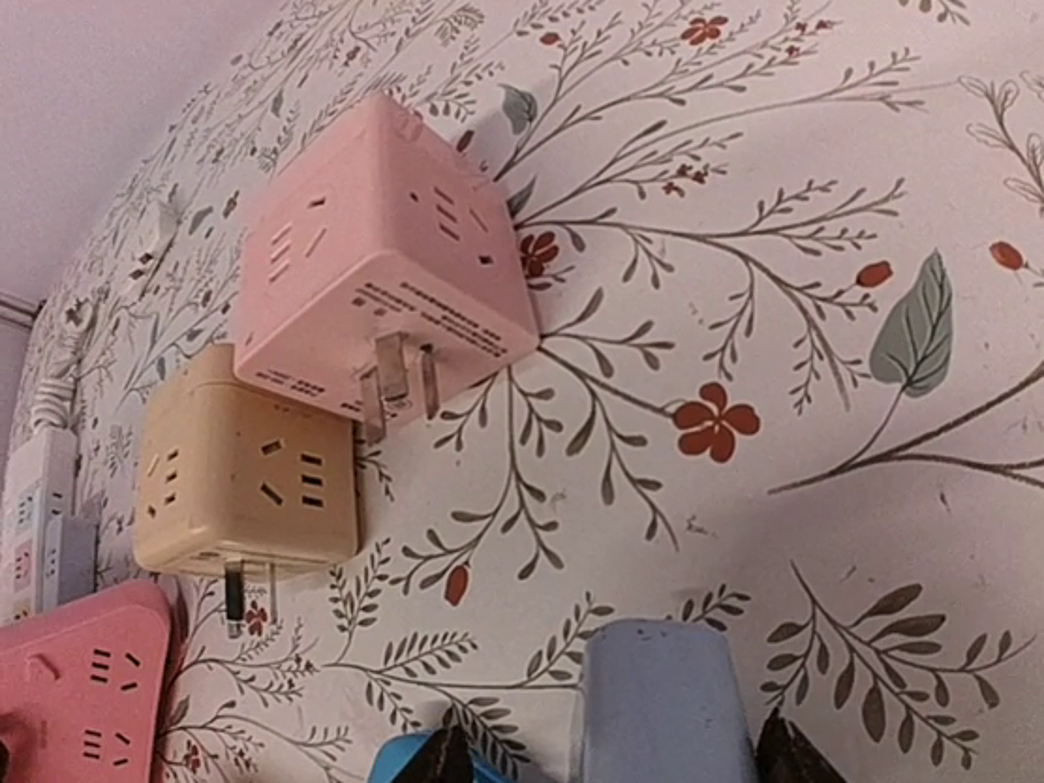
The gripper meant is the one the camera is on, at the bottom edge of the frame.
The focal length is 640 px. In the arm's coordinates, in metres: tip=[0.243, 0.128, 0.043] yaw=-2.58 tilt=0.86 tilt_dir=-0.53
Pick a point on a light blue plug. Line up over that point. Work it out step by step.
Light blue plug: pixel (658, 752)
Spot straight below the gripper: (613, 756)
Offset right in the picture ≈ 0.011 m
Offset up in the picture ≈ 0.003 m
Picture right, in the arm's axes = (cos(yaw), sin(yaw)) = (cos(-2.58), sin(-2.58)) = (-0.846, -0.533)
Picture up, in the arm's axes = (-sin(yaw), cos(yaw)) = (0.533, -0.846)
Move = offset right × picture right + offset up × picture up = 0.011 × (-0.846, -0.533) + 0.003 × (0.533, -0.846) = (-0.008, -0.008) m
Target = tip + move = (0.243, 0.128) + (-0.008, -0.008) = (0.235, 0.120) m
Length of the move = √((-0.008)² + (-0.008)²) = 0.011 m
Lined up already (within 0.02 m)? 0.011 < 0.02, so yes
